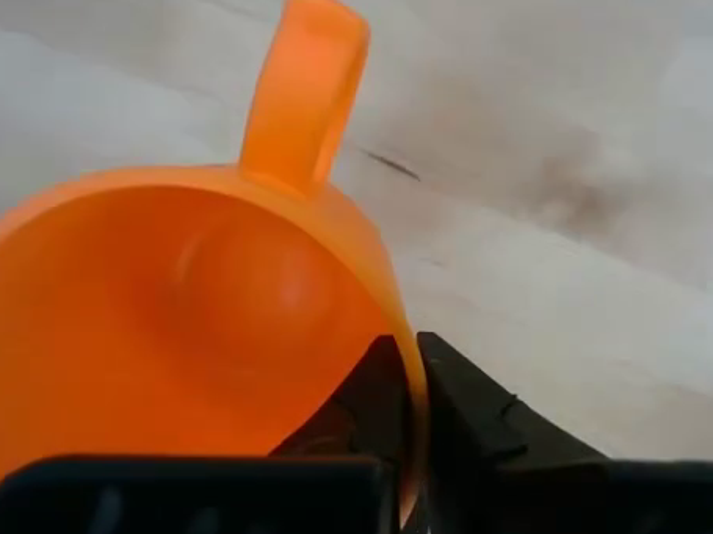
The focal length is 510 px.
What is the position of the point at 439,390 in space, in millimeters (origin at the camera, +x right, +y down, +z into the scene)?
(13, 19, 77)

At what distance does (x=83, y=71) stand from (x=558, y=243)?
0.255 m

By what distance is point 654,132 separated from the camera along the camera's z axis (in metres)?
0.210

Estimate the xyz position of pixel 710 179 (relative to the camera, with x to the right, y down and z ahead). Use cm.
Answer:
(14.9, -3.7, 21.1)

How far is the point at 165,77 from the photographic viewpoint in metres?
0.254

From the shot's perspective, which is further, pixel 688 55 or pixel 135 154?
pixel 135 154

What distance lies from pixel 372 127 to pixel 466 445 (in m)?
0.194

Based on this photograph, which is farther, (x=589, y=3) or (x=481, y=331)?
(x=481, y=331)

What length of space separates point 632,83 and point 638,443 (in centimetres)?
17.7

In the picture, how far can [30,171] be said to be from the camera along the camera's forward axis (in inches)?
11.53

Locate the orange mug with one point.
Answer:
(168, 334)

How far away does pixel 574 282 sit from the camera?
239mm

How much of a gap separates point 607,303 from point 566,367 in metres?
0.039

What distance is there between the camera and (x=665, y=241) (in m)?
0.223

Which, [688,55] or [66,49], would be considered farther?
[66,49]

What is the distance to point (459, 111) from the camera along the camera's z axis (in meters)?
0.226

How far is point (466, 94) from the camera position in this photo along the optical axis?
22.3 cm

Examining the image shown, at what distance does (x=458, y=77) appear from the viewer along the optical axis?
0.221 metres
